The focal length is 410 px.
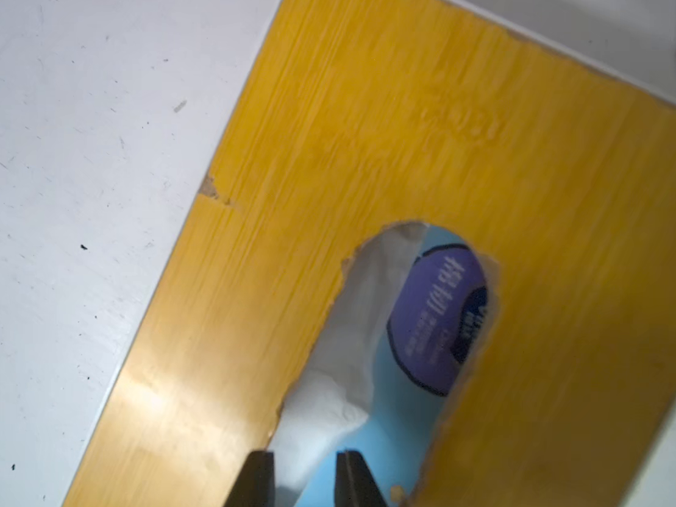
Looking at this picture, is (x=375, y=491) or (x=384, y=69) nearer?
(x=375, y=491)

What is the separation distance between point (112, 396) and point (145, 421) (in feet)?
0.038

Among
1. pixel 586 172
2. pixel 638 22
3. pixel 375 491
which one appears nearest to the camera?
pixel 375 491

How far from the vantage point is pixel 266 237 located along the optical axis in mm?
111

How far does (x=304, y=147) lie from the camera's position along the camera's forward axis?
0.110m

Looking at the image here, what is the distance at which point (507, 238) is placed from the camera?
0.360 ft

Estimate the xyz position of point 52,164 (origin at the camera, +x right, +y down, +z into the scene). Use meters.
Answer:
(-0.148, -0.043, 0.198)

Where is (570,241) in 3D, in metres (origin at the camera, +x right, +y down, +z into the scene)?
(0.057, -0.003, 0.109)

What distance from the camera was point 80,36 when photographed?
0.194 metres

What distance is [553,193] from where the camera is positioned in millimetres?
108

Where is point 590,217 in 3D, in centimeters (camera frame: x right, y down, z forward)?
(6.2, -0.8, 10.8)

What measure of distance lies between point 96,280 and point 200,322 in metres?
0.125

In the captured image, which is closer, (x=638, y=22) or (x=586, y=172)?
(x=586, y=172)

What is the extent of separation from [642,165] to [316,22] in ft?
0.287

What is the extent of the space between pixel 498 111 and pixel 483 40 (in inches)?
0.67

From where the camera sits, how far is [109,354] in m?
0.204

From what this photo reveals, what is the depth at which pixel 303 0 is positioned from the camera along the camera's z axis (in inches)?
4.23

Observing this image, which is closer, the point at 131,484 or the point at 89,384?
the point at 131,484

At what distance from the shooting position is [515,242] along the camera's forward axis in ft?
0.360

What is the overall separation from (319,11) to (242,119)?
0.110 feet

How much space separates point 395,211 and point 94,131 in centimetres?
17.0

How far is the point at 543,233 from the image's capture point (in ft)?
0.358

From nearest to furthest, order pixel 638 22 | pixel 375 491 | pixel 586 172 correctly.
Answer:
1. pixel 375 491
2. pixel 586 172
3. pixel 638 22
